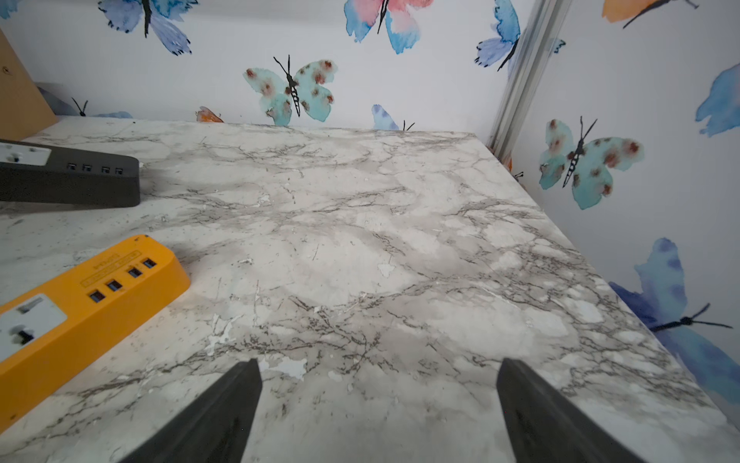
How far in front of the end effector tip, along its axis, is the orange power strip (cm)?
5.0 cm
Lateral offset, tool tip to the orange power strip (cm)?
17.9 cm left
